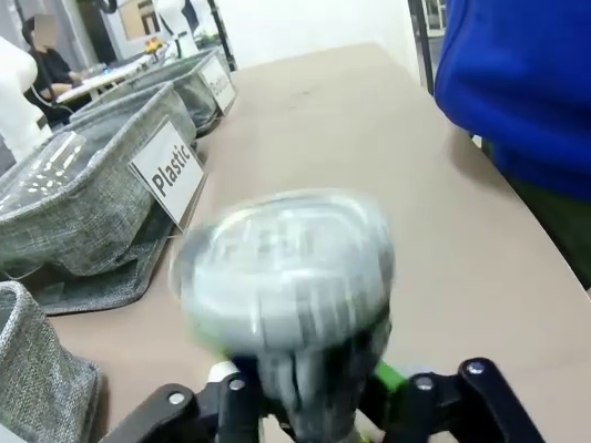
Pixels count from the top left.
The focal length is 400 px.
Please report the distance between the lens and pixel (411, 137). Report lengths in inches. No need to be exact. 17 inches
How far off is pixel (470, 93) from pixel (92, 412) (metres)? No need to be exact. 0.35 metres
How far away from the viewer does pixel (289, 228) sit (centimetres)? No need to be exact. 11 centimetres
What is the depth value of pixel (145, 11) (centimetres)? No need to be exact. 262 centimetres
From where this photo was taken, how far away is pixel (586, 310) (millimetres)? 196 millimetres
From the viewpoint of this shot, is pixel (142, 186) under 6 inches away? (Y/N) N
